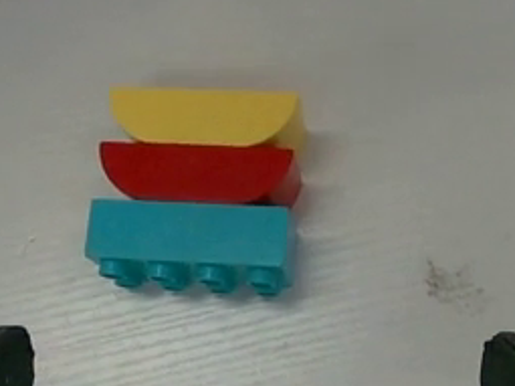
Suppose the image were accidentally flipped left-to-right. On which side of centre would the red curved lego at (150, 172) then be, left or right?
Right.
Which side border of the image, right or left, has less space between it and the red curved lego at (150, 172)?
Left.
